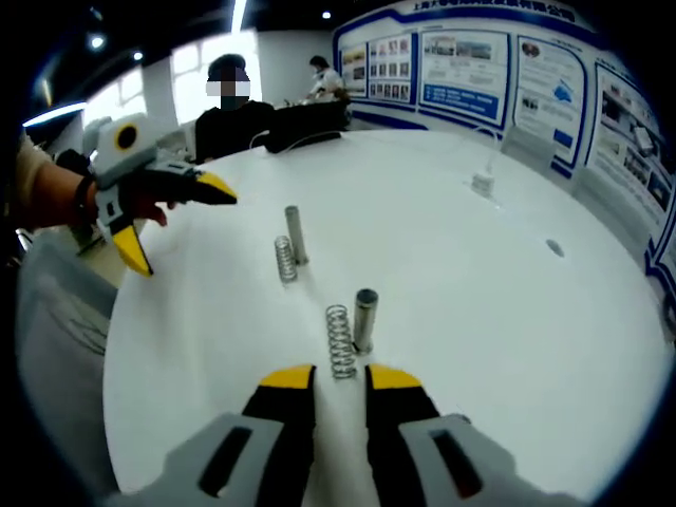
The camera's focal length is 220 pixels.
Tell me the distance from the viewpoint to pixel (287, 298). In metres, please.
0.178 metres.
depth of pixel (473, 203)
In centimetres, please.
30.2 centimetres.
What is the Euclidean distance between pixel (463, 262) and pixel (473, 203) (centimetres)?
16.0 centimetres.
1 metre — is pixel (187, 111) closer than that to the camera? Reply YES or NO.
NO.
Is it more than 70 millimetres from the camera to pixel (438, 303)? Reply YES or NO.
YES.
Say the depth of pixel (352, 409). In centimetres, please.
11.4 centimetres.
